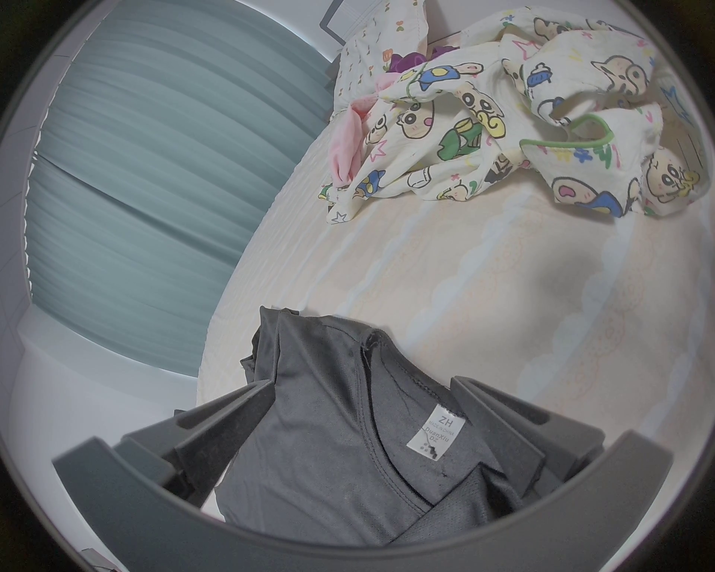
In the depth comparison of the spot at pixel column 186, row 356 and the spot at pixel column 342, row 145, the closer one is the spot at pixel column 342, row 145.
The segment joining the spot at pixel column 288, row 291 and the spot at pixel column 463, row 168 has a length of 29.9 centimetres.
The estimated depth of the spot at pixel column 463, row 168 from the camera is 13.0 centimetres.
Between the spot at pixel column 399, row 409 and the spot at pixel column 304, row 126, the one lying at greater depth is the spot at pixel column 304, row 126.
